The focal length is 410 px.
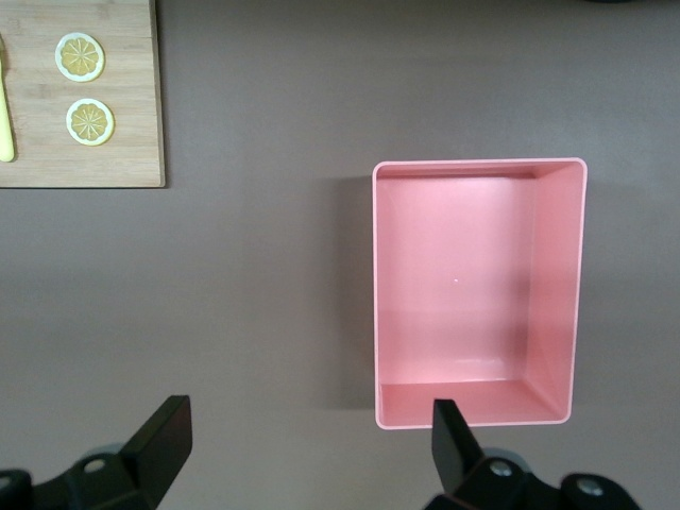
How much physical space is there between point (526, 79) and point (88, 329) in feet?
2.28

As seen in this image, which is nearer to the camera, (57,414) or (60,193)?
(60,193)

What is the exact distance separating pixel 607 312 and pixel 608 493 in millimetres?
588

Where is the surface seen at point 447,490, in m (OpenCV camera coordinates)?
(0.032, 0.072, 0.126)

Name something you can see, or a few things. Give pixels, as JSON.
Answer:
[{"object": "empty bin", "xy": [379, 286]}]

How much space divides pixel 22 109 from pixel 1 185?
104 mm

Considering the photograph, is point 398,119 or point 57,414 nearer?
point 398,119

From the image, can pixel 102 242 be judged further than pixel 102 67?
Yes

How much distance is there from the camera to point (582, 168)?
1.488ft

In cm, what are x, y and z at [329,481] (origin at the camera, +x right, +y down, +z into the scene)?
(-1.9, 34.2, 62.0)

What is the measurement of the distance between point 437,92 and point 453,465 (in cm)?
51.1

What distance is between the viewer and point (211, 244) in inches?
22.29

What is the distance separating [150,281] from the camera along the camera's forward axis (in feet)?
1.88

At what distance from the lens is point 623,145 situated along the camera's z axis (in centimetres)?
55.1

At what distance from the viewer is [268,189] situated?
21.90 inches

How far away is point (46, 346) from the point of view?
1.915 ft

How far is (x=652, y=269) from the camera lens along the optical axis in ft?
1.89

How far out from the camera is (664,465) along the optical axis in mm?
621
